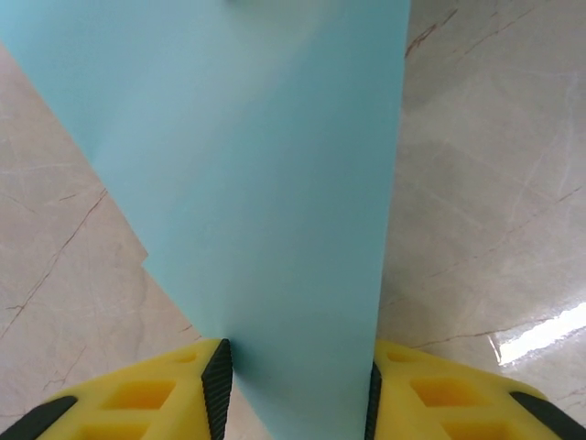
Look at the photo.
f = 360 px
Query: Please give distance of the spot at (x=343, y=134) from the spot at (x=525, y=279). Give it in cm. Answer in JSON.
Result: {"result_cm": 5.4}
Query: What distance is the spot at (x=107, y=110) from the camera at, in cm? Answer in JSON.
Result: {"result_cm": 10.6}
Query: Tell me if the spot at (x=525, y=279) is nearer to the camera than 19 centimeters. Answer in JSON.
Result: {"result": true}
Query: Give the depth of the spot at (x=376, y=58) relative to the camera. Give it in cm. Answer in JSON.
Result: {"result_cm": 8.5}
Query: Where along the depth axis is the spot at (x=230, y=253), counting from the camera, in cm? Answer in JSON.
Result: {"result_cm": 10.0}
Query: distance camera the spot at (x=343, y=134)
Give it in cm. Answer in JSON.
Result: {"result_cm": 8.9}
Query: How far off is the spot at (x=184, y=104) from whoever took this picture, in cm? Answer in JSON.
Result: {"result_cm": 9.9}
